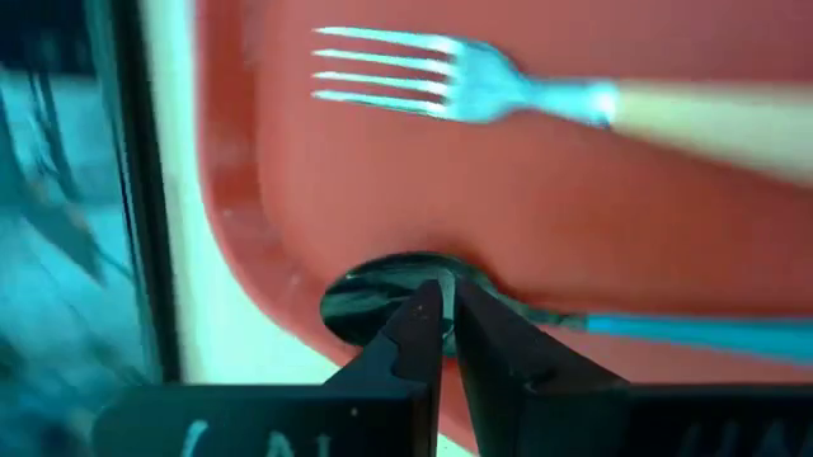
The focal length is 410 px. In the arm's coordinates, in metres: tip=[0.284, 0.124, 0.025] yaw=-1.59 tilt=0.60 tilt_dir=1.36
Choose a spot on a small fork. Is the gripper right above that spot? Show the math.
Small fork: at (484, 90)
Spot straight below the gripper: (501, 267)
Offset right in the picture ≈ -0.005 m
Offset up in the picture ≈ 0.057 m
Picture right, in the arm's axes = (cos(yaw), sin(yaw)) = (cos(-1.59), sin(-1.59)) = (-0.019, -1.000)
Picture up, in the arm's axes = (-sin(yaw), cos(yaw)) = (1.000, -0.019)
Move = offset right × picture right + offset up × picture up = -0.005 × (-0.019, -1.000) + 0.057 × (1.000, -0.019) = (0.057, 0.004) m
Target = tip + move = (0.284, 0.124) + (0.057, 0.004) = (0.341, 0.128) m
Distance to move = √(0.057² + 0.004²) = 0.057 m
Lined up (within 0.02 m)? 0.057 ≥ 0.02, so no
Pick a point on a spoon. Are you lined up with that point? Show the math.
Spoon: at (365, 296)
Spot straight below the gripper: (501, 267)
Offset right in the picture ≈ -0.042 m
Offset up in the picture ≈ -0.013 m
Picture right, in the arm's axes = (cos(yaw), sin(yaw)) = (cos(-1.59), sin(-1.59)) = (-0.019, -1.000)
Picture up, in the arm's axes = (-sin(yaw), cos(yaw)) = (1.000, -0.019)
Move = offset right × picture right + offset up × picture up = -0.042 × (-0.019, -1.000) + (-0.013) × (1.000, -0.019) = (-0.012, 0.042) m
Target = tip + move = (0.284, 0.124) + (-0.012, 0.042) = (0.272, 0.166) m
Distance to move = √((-0.012)² + 0.042²) = 0.044 m
Lined up (within 0.02 m)? 0.044 ≥ 0.02, so no
